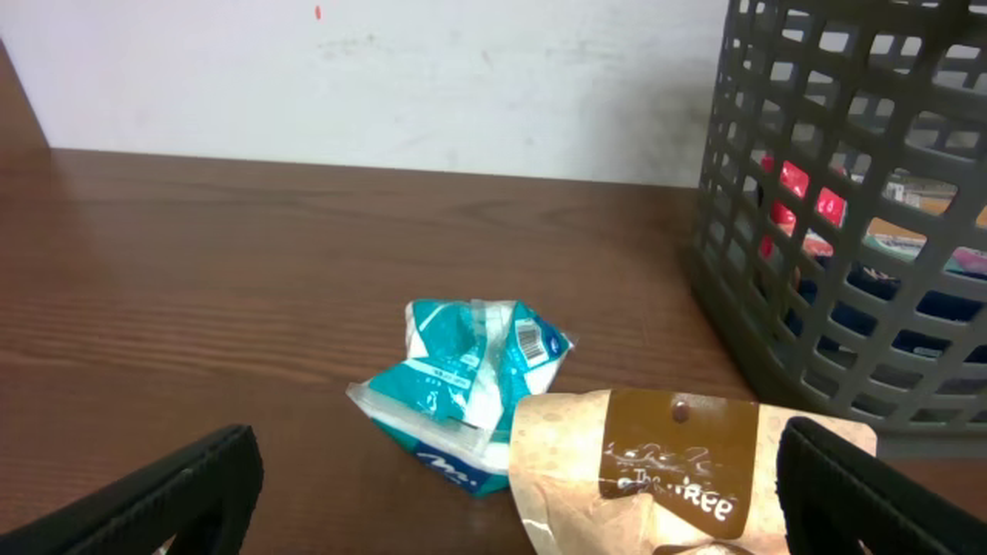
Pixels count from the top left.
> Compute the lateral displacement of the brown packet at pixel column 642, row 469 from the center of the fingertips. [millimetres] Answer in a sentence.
The off-center distance of the brown packet at pixel column 642, row 469 from the gripper centerline is 67 mm to the right.
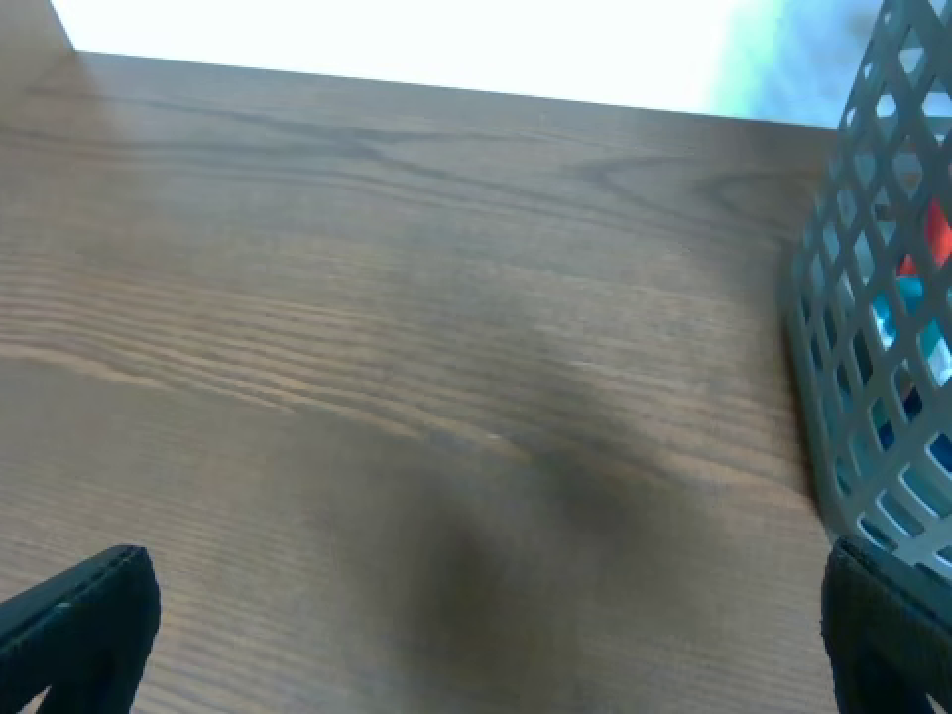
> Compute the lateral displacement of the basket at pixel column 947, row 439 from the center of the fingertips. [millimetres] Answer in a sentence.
The off-center distance of the basket at pixel column 947, row 439 from the gripper centerline is 172 mm to the right.
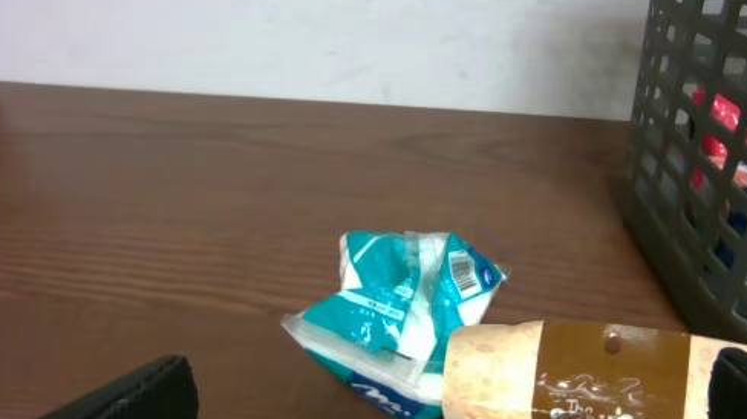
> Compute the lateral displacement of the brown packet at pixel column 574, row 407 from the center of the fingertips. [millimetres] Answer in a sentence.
The off-center distance of the brown packet at pixel column 574, row 407 from the gripper centerline is 67 mm to the right.
